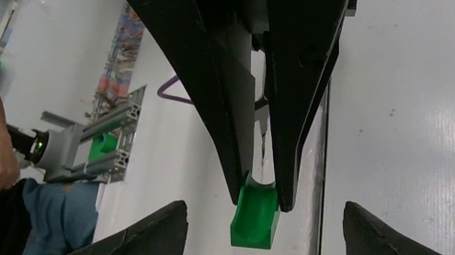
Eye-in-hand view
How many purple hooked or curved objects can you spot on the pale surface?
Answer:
There is one purple curved object on the pale surface.
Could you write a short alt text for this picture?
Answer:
Black robotic fingers hold a small green block above a pale grey surface.
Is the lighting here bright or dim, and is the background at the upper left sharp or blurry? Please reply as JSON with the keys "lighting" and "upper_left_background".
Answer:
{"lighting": "dim", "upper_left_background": "blurry"}
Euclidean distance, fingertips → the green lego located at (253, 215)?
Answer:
About 0.7 centimeters
